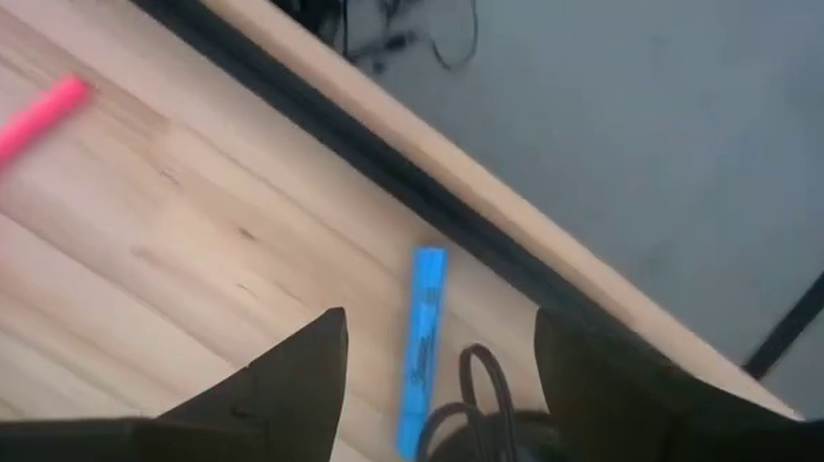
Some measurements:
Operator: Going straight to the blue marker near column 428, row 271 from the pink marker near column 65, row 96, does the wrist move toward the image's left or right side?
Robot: Right.
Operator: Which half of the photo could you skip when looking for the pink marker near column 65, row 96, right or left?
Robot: Right.
